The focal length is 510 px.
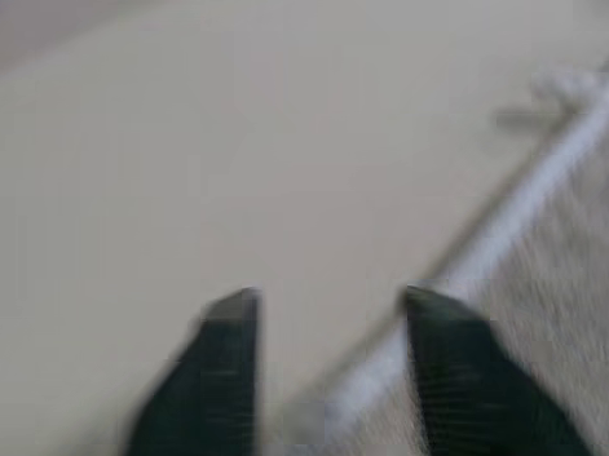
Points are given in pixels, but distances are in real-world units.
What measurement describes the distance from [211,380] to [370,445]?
0.231 ft

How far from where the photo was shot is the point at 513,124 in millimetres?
237

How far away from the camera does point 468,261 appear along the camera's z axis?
0.580 ft

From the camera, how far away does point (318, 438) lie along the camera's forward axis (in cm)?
12.8

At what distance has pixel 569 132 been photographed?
228 millimetres

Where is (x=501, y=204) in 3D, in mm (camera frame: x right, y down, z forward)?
(75, -9, 199)

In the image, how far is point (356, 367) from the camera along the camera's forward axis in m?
0.146

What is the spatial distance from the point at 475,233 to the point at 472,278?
0.025 metres

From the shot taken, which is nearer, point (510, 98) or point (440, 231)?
point (440, 231)

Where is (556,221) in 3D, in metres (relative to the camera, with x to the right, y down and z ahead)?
(0.091, -0.002, 0.188)

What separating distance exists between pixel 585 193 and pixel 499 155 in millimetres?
38

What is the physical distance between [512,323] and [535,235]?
0.140 feet

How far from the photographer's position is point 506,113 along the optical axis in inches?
9.60

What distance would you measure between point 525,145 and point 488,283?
0.085m

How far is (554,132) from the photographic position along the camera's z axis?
23.0cm

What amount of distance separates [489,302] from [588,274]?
0.118 feet

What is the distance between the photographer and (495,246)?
18.1cm

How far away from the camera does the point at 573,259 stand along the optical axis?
0.569 feet

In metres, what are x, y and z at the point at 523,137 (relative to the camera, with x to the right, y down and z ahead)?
(0.096, -0.040, 0.230)
